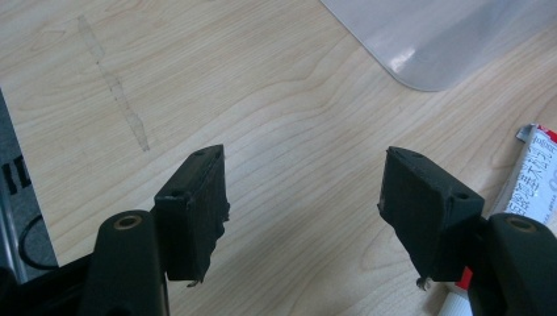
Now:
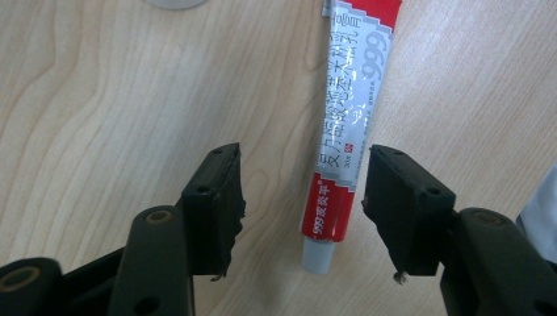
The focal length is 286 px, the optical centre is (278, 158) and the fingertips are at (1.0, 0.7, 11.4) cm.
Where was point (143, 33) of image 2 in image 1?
[377, 90]
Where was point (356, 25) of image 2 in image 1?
[552, 151]
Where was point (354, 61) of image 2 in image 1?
[544, 172]
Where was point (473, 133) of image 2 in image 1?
out of view
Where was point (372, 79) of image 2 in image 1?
[554, 193]
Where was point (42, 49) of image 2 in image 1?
[304, 68]
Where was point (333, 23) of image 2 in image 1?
[532, 141]
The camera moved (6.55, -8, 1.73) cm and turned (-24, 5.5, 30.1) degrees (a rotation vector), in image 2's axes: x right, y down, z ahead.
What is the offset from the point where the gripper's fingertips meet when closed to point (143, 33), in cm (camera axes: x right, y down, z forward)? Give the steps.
In image 1: (377, 90)
Lens distortion: small
Without the rotation = (377, 90) rotated by (24, -5.5, -30.1) degrees = (276, -99)
Shift in x = 276 - 143 = 133 px
Pixels from centre = 276 - 278 = -2 px
Depth = (focal length * move right - pixels from centre * move ahead) / shift = (286 * 6.55 - (-2) * 1.73) / 133 = (1873.3 - (-3.46)) / 133 = 1876.76 / 133 = 14.1 cm
Right of the camera = (x - centre x) * depth / focal length = (143 - 278) * 14.1 / 286 = -6.7 cm
Down from the camera = (y - centre y) * depth / focal length = (33 - 158) * 14.1 / 286 = -6.2 cm
From the fingertips = (right, down, depth) - fingertips = (-6.7, -6.2, 14.1) - (1.0, 0.7, 11.4) = (-7.7, -6.9, 2.7) cm
Between the fingers? no
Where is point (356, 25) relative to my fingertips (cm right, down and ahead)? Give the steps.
In image 1: (552, 151)
Lens distortion: small
Without the rotation = (552, 151) rotated by (24, -5.5, -30.1) degrees = (479, -122)
Shift in y = -122 - 25 = -147 px
Pixels from centre = -122 - 158 = -280 px
Depth = (focal length * move down - pixels from centre * move ahead) / shift = (286 * (-8) - (-280) * 1.73) / (-147) = (-2288 - (-484.4)) / (-147) = -1803.6 / (-147) = 12.3 cm
Right of the camera = (x - centre x) * depth / focal length = (356 - 278) * 12.3 / 286 = 3.4 cm
Down from the camera = (y - centre y) * depth / focal length = (25 - 158) * 12.3 / 286 = -5.7 cm
From the fingertips = (right, down, depth) - fingertips = (3.4, -5.7, 12.3) - (1.0, 0.7, 11.4) = (2.4, -6.4, 0.9) cm
Between the fingers? no
